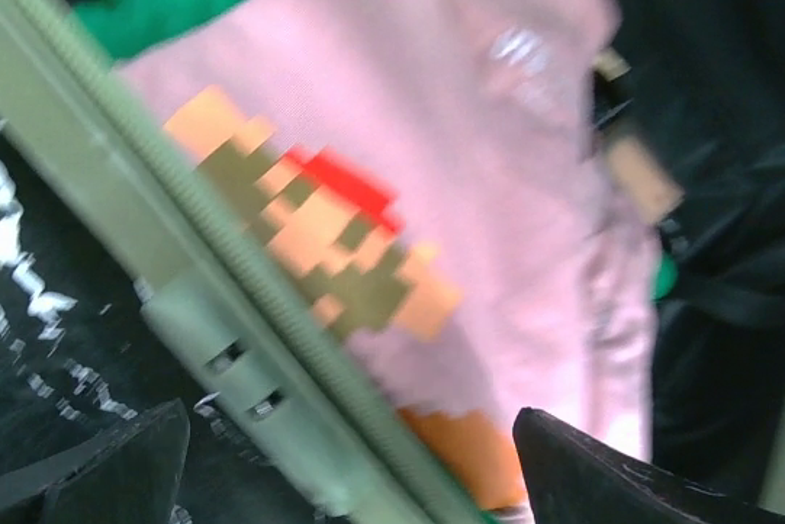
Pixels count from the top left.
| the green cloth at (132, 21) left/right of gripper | Left |
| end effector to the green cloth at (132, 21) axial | 105 millimetres |
